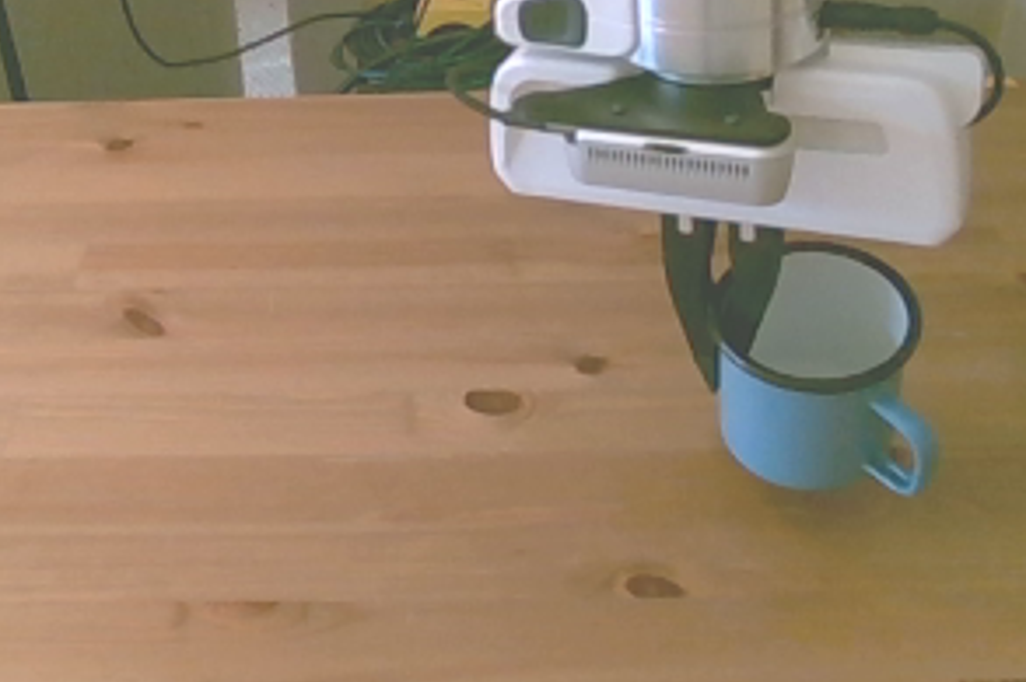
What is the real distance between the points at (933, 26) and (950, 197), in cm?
6.7
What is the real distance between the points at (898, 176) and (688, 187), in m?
0.09
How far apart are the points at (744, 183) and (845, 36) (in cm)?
7.3
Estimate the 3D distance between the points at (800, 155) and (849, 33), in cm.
5.2
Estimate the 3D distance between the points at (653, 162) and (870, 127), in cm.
9.1
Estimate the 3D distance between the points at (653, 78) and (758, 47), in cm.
5.2
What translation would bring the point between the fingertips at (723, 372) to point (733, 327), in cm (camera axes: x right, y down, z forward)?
-0.2, -2.4, -2.9
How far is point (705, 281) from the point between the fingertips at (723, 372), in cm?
5.8
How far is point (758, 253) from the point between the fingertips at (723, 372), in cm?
7.9
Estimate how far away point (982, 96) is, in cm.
52.3
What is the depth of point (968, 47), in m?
0.51
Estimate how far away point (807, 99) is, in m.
0.54
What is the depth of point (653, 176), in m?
0.58
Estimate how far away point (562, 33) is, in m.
0.55
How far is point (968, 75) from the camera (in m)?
0.52
